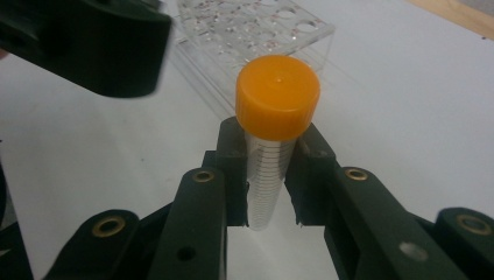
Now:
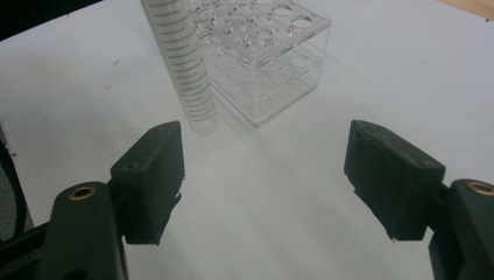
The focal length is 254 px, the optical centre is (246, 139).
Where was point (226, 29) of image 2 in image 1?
[228, 28]
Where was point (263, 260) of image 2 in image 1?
[252, 264]
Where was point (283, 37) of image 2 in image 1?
[286, 41]
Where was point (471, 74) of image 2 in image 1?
[466, 90]
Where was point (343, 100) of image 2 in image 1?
[340, 107]
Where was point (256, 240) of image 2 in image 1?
[246, 243]
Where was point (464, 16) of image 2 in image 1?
[462, 33]
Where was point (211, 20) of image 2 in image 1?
[213, 17]
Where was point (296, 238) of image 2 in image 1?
[286, 243]
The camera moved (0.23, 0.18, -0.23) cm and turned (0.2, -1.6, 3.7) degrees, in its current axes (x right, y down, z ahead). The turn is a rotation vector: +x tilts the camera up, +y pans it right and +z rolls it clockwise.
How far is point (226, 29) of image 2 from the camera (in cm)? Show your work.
In image 1: (228, 28)
Lens distortion: small
With the camera's turn undone = (228, 28) rotated by (-0.2, 1.6, -3.7) degrees = (228, 30)
Parallax in x = 228 - 226 = 2 px, too small to triangulate
Depth by eye ≈ 20.7 cm
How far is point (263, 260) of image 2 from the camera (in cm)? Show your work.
In image 1: (252, 264)
Lens distortion: small
With the camera's turn undone = (252, 264) rotated by (-0.2, 1.6, -3.7) degrees = (267, 264)
Parallax in x = 267 - 263 = 4 px, too small to triangulate
Depth by eye ≈ 17.3 cm
